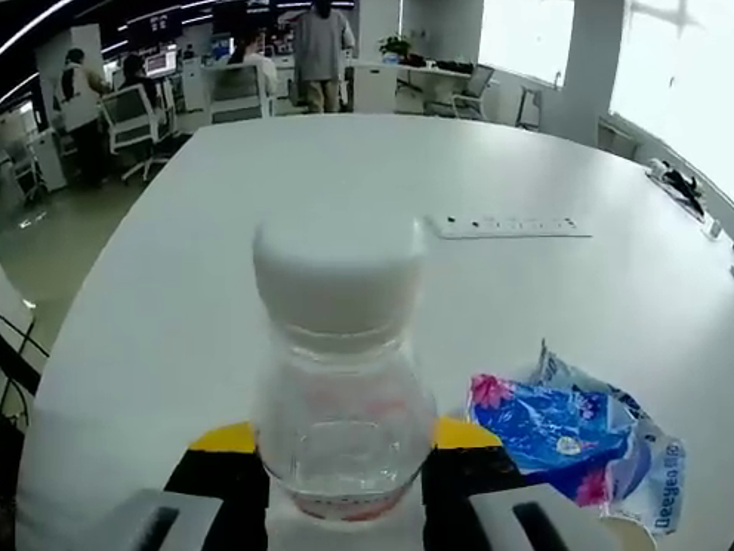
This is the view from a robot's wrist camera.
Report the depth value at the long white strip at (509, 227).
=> The range from the camera to the long white strip at (509, 227) is 15.6 inches.
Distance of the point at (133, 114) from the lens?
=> In this image, the depth of the point at (133, 114) is roughly 66.7 inches.
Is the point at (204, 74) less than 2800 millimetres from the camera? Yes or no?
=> yes
